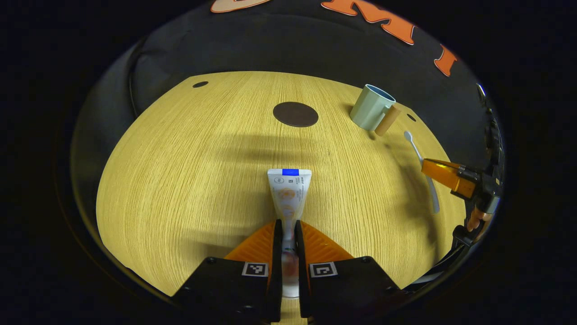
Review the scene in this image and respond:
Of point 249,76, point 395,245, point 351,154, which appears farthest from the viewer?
point 249,76

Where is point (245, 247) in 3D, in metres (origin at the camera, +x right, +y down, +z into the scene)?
(-0.032, 0.069, 0.088)

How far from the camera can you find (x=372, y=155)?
0.850ft

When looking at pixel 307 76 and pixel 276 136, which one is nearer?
pixel 276 136

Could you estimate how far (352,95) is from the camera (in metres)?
0.442

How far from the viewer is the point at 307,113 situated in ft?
1.005

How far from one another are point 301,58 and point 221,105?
429 millimetres

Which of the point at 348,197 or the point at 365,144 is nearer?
the point at 348,197

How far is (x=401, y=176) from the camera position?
23.8 centimetres

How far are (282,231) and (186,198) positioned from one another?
0.463 feet

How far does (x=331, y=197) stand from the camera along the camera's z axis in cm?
19.3

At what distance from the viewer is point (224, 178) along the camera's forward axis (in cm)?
18.7

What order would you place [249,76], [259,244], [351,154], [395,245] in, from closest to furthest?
1. [259,244]
2. [395,245]
3. [351,154]
4. [249,76]

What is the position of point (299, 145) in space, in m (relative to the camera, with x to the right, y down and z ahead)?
(0.019, -0.039, 0.243)

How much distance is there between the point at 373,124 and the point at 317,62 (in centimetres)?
42.5

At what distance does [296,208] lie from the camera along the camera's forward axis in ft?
0.458

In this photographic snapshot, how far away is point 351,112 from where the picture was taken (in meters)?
0.320

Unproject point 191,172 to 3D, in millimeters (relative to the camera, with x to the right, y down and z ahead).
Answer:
(-146, 11, 183)

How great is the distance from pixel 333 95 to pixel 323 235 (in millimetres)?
462

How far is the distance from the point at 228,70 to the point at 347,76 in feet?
1.763

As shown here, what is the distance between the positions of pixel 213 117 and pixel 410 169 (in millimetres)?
476

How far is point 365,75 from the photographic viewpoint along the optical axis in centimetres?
44.1

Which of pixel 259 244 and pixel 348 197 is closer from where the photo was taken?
pixel 259 244
